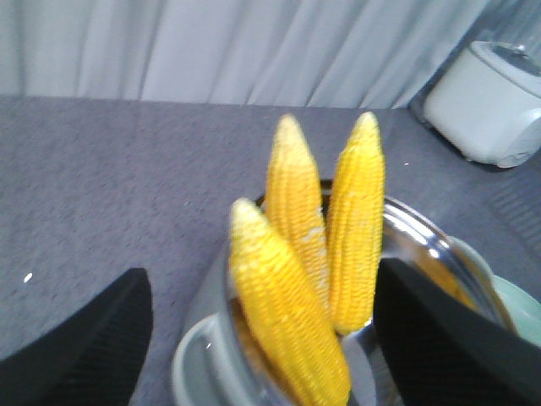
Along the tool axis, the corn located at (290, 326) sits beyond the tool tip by 10 cm.
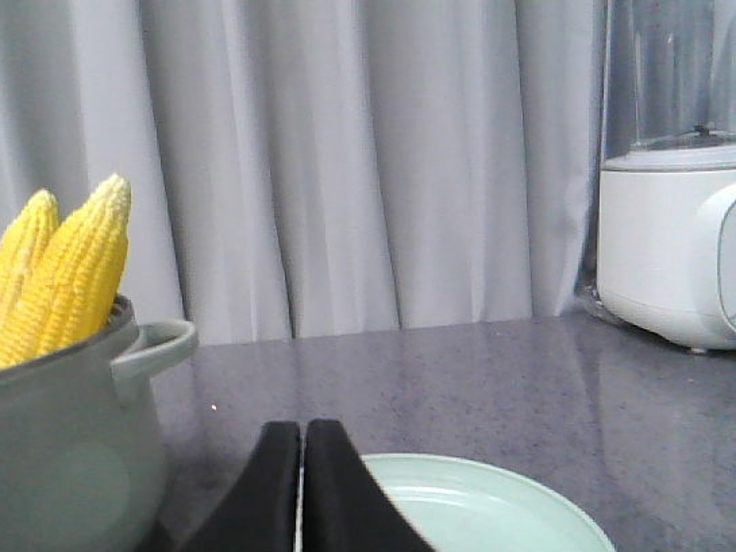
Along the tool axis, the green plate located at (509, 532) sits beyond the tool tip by 18 cm.
